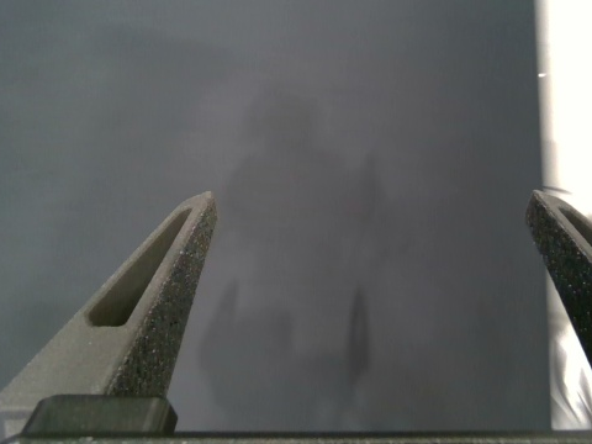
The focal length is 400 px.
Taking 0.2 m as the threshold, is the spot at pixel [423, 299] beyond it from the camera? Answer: Yes.
